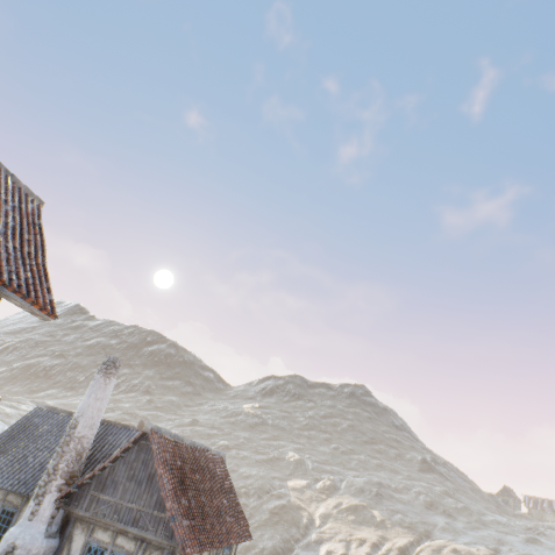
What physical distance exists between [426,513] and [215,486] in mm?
55311

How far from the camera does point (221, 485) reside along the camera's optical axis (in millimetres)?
15671

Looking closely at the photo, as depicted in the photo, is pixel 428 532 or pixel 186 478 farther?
pixel 428 532

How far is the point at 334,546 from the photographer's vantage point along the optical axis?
40422 mm

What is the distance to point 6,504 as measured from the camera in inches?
487

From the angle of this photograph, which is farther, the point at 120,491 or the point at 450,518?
the point at 450,518

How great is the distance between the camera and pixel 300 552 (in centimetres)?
3796

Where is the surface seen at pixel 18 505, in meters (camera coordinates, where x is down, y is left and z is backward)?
(8.06, 9.14, -12.31)

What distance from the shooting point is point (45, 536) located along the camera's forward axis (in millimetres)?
10575

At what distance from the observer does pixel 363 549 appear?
132 feet

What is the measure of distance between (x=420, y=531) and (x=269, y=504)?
2035cm

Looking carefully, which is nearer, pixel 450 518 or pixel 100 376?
pixel 100 376

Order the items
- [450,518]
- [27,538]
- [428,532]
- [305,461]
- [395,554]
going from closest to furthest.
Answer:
[27,538], [395,554], [428,532], [450,518], [305,461]

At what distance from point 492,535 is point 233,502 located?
55.9 metres

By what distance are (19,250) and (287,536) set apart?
151 ft

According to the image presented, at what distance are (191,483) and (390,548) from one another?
40148 mm

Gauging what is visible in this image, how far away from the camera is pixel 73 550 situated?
1065cm

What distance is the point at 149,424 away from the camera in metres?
11.8

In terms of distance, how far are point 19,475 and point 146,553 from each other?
243 inches

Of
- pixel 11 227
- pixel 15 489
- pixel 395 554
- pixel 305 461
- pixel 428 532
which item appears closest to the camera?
pixel 11 227

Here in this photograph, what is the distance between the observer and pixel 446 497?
67.0 m

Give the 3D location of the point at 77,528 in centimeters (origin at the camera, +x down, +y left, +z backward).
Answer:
(791, 629, -1098)

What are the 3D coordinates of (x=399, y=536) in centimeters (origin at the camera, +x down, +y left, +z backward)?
(3285, -1531, -4532)
